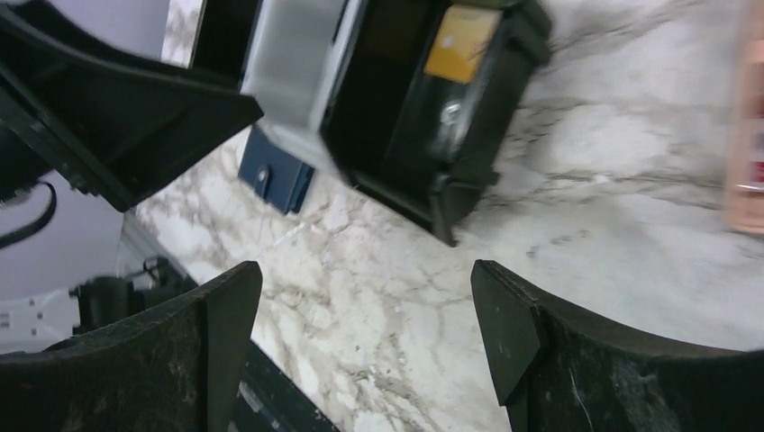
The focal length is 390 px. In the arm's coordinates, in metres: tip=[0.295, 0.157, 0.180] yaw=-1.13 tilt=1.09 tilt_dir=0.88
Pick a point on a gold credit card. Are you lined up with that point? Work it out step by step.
Gold credit card: at (470, 22)
Spot straight below the gripper: (522, 253)
Gap right in the image ≈ -0.031 m
Gap up in the image ≈ 0.180 m
Image right, in the arm's axes = (cos(yaw), sin(yaw)) = (cos(-1.13), sin(-1.13)) = (0.427, -0.904)
Image up, in the arm's axes = (-sin(yaw), cos(yaw)) = (0.904, 0.427)
Move = gap right × image right + gap up × image up = -0.031 × (0.427, -0.904) + 0.180 × (0.904, 0.427) = (0.149, 0.105) m
Target = tip + move = (0.295, 0.157) + (0.149, 0.105) = (0.444, 0.262) m
Distance to move = √(0.149² + 0.105²) = 0.182 m
Lined up (within 0.02 m)? 0.182 ≥ 0.02, so no
